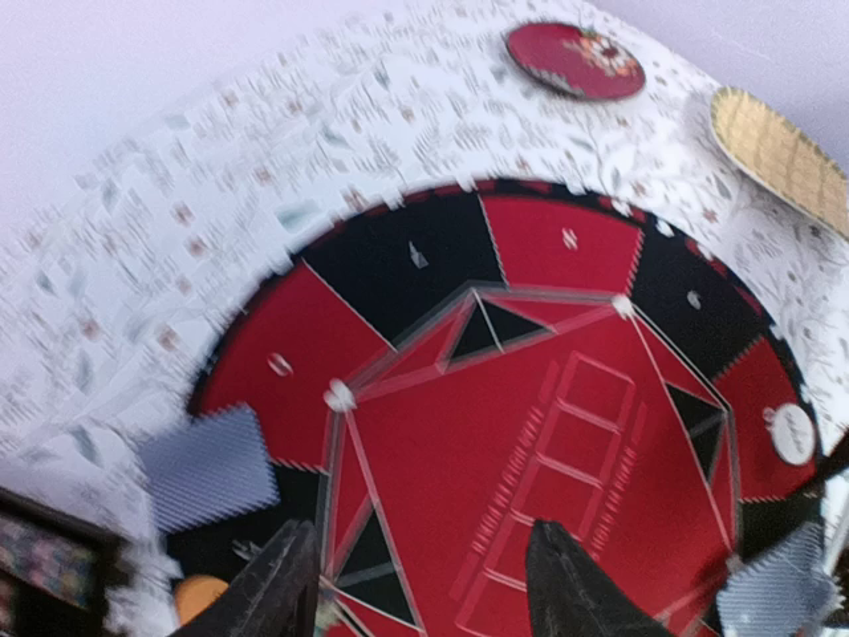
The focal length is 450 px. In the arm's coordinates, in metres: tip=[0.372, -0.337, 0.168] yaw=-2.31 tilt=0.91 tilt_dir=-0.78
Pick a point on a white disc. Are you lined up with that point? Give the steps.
White disc: pixel (792, 433)
Spot straight below the gripper: (410, 530)
Gap right in the picture: about 0.291 m
Gap up in the picture: about 0.035 m
Picture right, in the arm's axes = (cos(yaw), sin(yaw)) = (cos(-2.31), sin(-2.31)) = (-0.674, -0.739)
Picture up, in the arm's axes = (-sin(yaw), cos(yaw)) = (0.739, -0.674)
Move = gap right * picture right + gap up * picture up = 0.291 * (-0.674, -0.739) + 0.035 * (0.739, -0.674) = (-0.170, -0.239) m
New position = tip + move = (0.372, -0.337) + (-0.170, -0.239) = (0.202, -0.576) m
Length of the move = sqrt((-0.170)^2 + (-0.239)^2) = 0.293 m
Lined up (within 0.02 m)? 0.293 >= 0.02, so no
